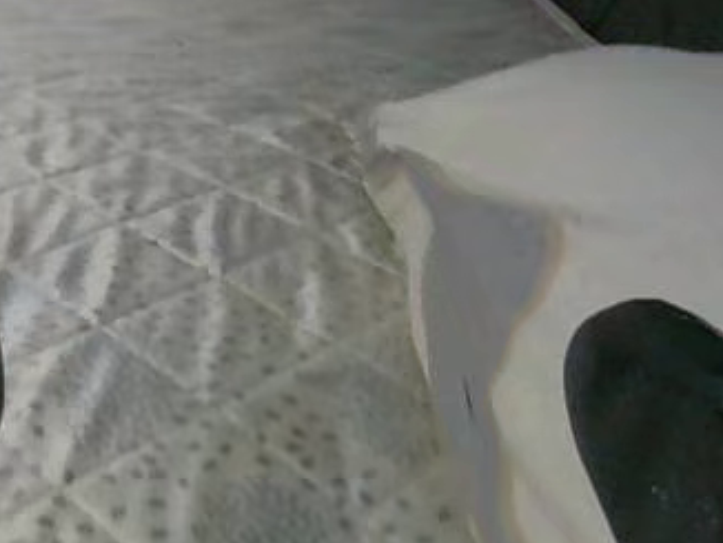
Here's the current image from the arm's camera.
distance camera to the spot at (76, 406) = 450 millimetres
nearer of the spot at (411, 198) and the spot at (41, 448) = the spot at (41, 448)
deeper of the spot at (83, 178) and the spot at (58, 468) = the spot at (83, 178)
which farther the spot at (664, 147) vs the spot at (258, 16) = the spot at (258, 16)
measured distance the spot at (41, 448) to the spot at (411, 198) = 247 millimetres
